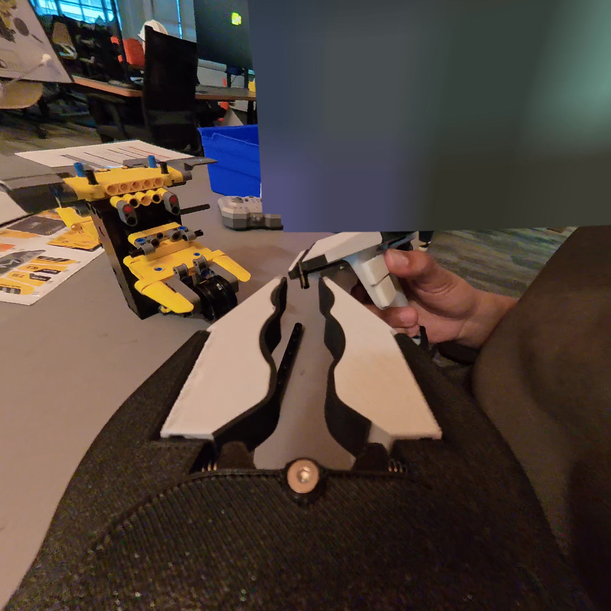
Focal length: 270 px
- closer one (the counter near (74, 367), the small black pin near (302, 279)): The small black pin.
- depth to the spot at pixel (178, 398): 7 cm.
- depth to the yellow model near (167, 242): 21 cm.
